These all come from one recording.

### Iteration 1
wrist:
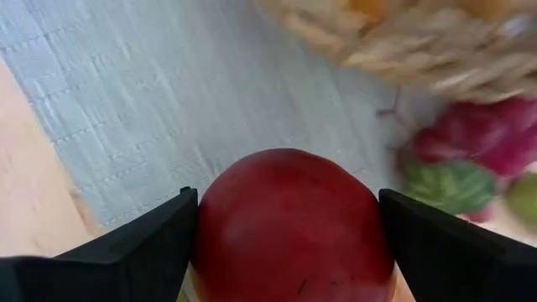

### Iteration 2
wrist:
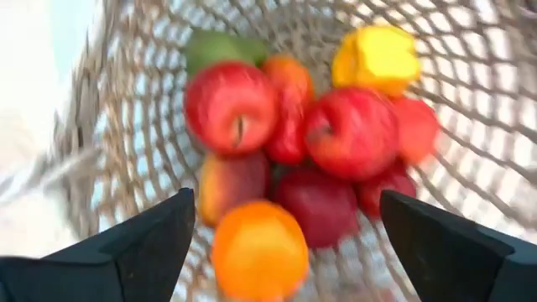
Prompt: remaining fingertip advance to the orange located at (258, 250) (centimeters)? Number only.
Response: 4.6

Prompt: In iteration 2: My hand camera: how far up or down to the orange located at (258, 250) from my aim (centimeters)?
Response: 6.5 down

